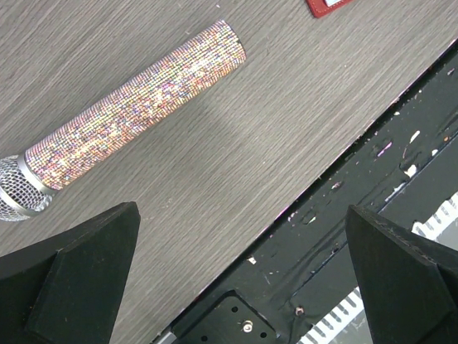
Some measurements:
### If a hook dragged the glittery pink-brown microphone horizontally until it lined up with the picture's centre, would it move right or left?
right

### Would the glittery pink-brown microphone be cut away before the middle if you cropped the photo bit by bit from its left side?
yes

